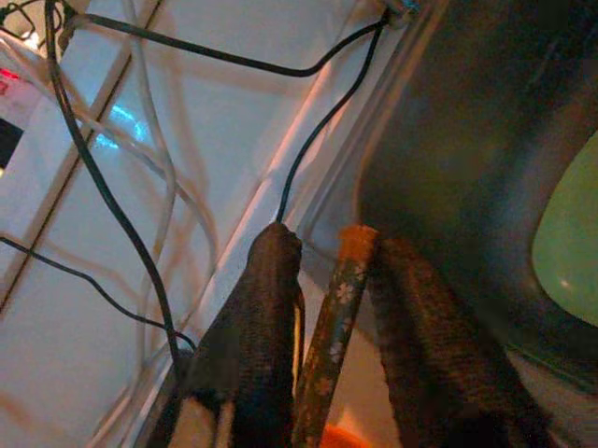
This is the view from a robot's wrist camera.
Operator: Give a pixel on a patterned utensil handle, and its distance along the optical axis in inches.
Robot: (334,346), 3.5in
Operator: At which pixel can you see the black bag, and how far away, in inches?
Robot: I'd need a view that shows the black bag, and this one doesn't.
